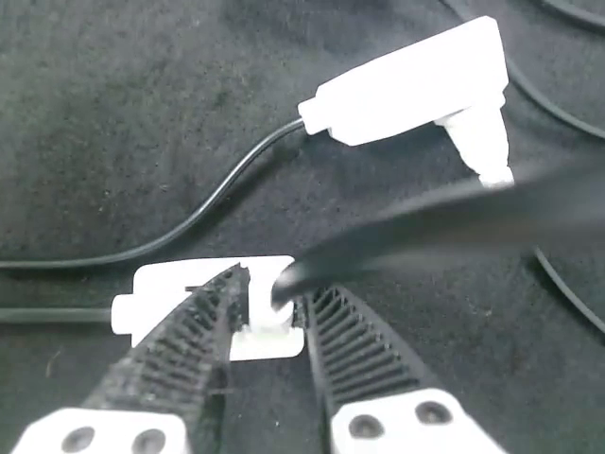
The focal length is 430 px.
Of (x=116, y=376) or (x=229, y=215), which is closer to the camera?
(x=116, y=376)

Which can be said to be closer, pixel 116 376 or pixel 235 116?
pixel 116 376

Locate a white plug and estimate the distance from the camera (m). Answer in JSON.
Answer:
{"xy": [267, 319], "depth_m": 0.121}

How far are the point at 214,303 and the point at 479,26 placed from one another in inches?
4.00

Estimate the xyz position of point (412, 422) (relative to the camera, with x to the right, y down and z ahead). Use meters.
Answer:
(0.020, 0.035, 0.074)

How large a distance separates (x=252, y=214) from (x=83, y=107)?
0.064 m

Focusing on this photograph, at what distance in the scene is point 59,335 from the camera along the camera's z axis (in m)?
0.141

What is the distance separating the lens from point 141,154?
14.0cm

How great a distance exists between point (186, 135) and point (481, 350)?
0.123 metres

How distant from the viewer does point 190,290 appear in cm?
13.1

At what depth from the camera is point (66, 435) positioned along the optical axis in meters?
0.069

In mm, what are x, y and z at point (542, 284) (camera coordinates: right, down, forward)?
(84, 22, 149)

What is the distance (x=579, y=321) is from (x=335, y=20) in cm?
13.3

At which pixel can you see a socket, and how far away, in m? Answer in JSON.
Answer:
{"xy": [169, 288], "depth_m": 0.128}

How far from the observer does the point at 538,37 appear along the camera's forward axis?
0.145m

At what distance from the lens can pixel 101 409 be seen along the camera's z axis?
78 mm

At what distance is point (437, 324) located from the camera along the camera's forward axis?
0.147 meters

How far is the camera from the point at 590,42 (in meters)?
0.146
